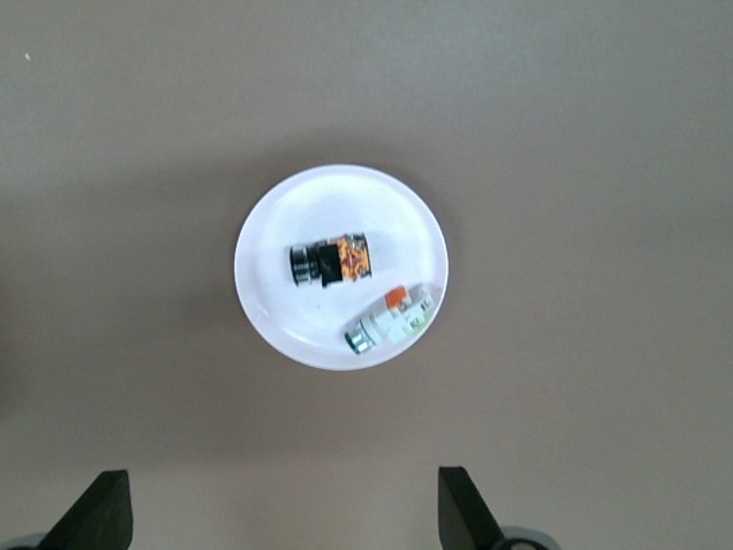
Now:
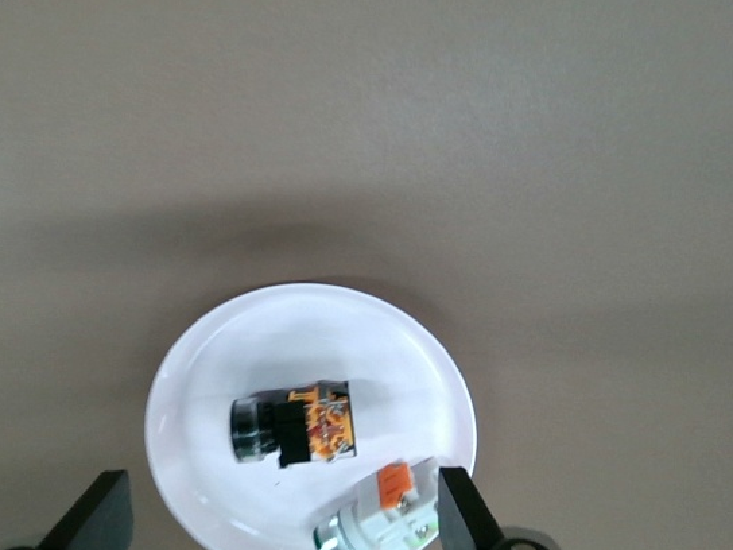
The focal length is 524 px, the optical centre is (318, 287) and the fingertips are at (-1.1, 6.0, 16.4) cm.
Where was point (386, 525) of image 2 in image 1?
[391, 319]
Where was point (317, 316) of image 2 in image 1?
[343, 189]
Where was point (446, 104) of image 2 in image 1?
[424, 43]
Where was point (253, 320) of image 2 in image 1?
[301, 193]
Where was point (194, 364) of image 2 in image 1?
[264, 224]
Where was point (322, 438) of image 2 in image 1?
[349, 266]
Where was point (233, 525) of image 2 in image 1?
[291, 335]
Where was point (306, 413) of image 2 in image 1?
[339, 250]
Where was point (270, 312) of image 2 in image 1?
[312, 187]
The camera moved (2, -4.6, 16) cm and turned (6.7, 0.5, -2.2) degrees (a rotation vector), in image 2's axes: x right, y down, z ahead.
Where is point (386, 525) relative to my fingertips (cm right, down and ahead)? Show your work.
Match in image 1: (391, 319)
Lens distortion: small
Corrected for the turn = (391, 319) rotated by (-6.7, -0.5, 2.2) degrees = (385, 384)
Shift in y = 384 - 525 = -141 px
Pixels from centre = 384 - 287 = 97 px
Depth = (focal length * move down - pixels from centre * move ahead) / shift = (524 * (-4.6) - 97 * 16) / (-141) = (-2410.4 - 1552) / (-141) = -3962.4 / (-141) = 28.1 cm
Right of the camera = (x - centre x) * depth / focal length = (386 - 318) * 28.1 / 524 = 3.6 cm
Down from the camera = (y - centre y) * depth / focal length = (525 - 287) * 28.1 / 524 = 12.8 cm
Offset = (right, down, depth) - fingertips = (3.6, 12.8, 28.1) - (-1.1, 6.0, 16.4) = (4.7, 6.8, 11.7) cm
Between the fingers? no
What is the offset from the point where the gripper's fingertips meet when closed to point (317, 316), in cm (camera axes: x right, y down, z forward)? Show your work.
Match in image 1: (343, 189)
Lens distortion: small
Corrected for the turn = (343, 189) rotated by (-6.7, -0.5, 2.2) degrees = (341, 252)
Shift in y = 252 - 316 = -64 px
Pixels from centre = 252 - 287 = -35 px
Depth = (focal length * move down - pixels from centre * move ahead) / shift = (524 * (-4.6) - (-35) * 16) / (-64) = (-2410.4 - (-560)) / (-64) = -1850.4 / (-64) = 28.9 cm
Right of the camera = (x - centre x) * depth / focal length = (317 - 318) * 28.9 / 524 = -0.1 cm
Down from the camera = (y - centre y) * depth / focal length = (316 - 287) * 28.9 / 524 = 1.6 cm
Offset = (right, down, depth) - fingertips = (-0.1, 1.6, 28.9) - (-1.1, 6.0, 16.4) = (1.0, -4.4, 12.5) cm
Between the fingers? no
